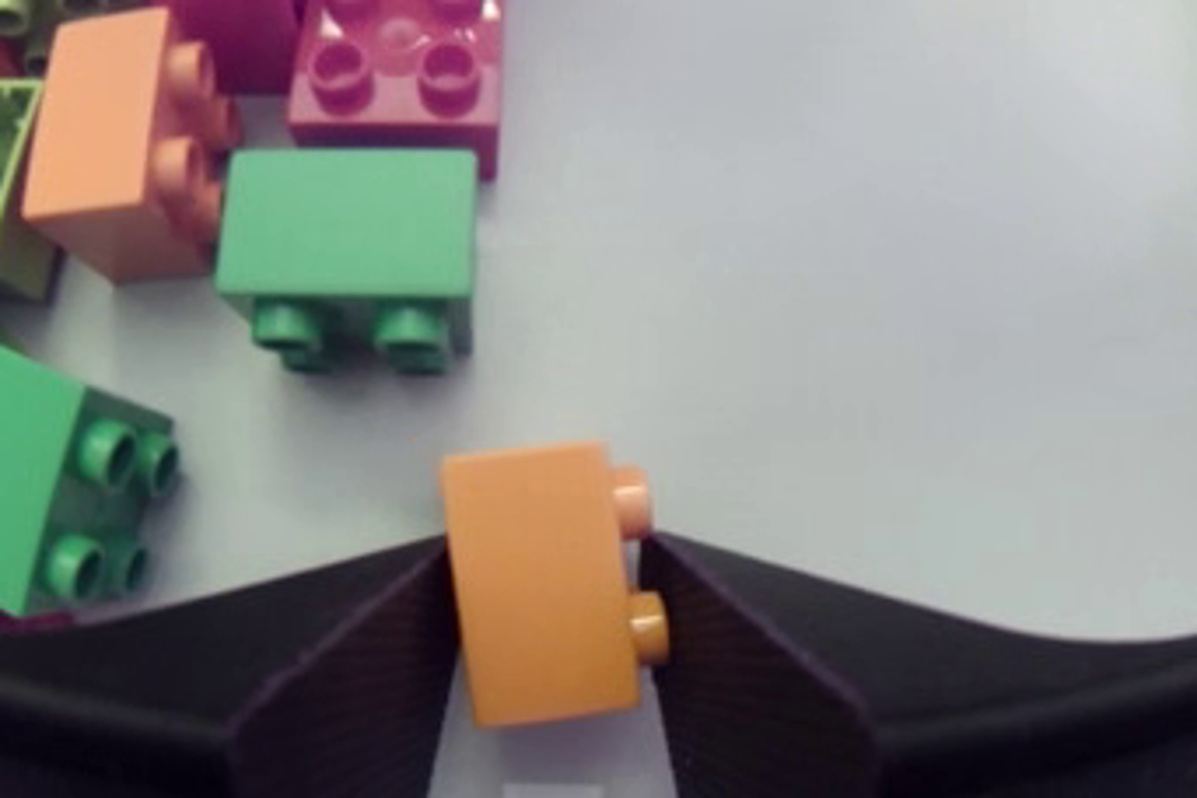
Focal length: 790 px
The orange brick at pixel [540, 582] has a width of 2.0 centimetres.
The actual distance between the green brick at pixel [351, 257] and the orange brick at pixel [540, 582] is close to 4.4 centimetres.
From where the picture was taken, the orange brick at pixel [540, 582] is about 8.9 centimetres away.
From the lens, the green brick at pixel [351, 257] is about 9.2 centimetres away.
